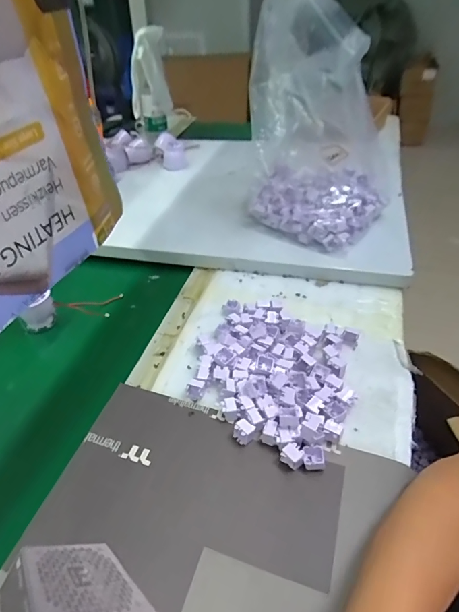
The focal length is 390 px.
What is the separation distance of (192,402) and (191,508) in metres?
0.13

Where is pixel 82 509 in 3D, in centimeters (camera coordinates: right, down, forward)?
(-14.6, 20.4, 36.9)

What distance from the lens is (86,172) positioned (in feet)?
1.00

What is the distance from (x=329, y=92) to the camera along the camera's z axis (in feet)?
2.19

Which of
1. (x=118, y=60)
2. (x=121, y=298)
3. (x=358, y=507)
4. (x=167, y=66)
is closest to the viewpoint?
(x=358, y=507)

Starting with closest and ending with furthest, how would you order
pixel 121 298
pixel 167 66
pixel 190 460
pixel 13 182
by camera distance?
pixel 13 182, pixel 190 460, pixel 121 298, pixel 167 66

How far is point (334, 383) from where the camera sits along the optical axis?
1.513 feet

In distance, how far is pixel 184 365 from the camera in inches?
20.46

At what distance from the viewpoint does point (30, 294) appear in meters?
0.26

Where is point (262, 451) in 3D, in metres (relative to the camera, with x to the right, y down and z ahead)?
(0.035, 0.158, 0.419)

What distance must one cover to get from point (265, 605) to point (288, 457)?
5.05 inches

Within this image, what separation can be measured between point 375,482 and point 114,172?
0.87 meters

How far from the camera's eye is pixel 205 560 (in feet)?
1.09

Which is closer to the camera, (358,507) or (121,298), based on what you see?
(358,507)

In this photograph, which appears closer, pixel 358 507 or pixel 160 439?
pixel 358 507

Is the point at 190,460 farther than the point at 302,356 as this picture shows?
No

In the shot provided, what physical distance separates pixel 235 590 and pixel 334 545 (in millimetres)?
95

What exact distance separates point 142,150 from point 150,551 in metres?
0.91

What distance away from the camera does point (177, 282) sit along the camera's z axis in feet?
2.32

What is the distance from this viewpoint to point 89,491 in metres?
0.38

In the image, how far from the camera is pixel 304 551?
340 millimetres

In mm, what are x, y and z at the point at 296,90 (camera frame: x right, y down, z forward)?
(111, -361, 697)

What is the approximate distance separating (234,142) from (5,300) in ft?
3.00
